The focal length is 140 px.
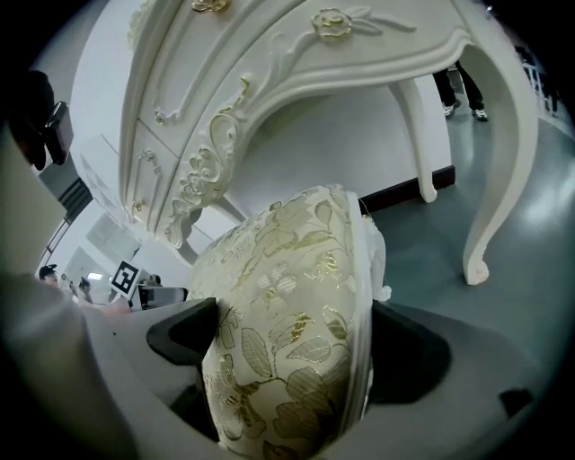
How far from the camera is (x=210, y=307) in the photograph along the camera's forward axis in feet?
0.274
